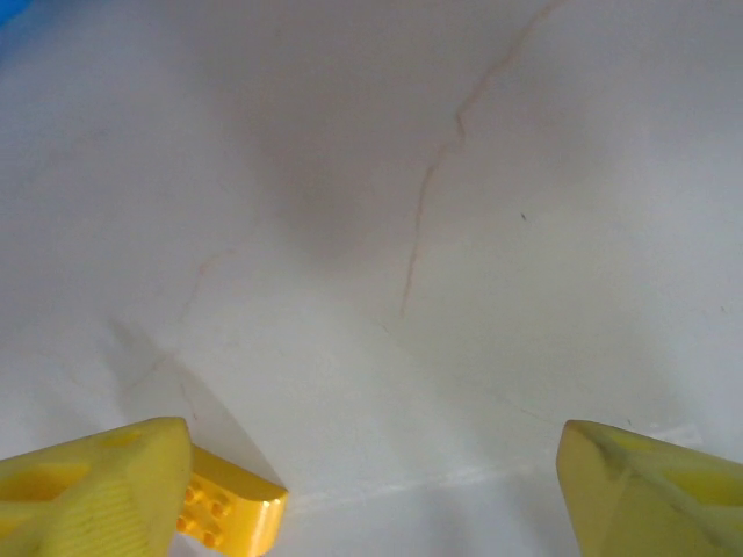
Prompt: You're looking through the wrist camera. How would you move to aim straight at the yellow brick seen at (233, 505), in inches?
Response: 2.5 inches left; 4.5 inches down

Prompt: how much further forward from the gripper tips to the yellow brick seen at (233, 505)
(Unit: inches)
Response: 2.8 inches

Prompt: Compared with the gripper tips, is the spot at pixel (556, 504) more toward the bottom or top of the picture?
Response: bottom

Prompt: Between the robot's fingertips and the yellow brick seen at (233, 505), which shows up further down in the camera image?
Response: the yellow brick seen at (233, 505)

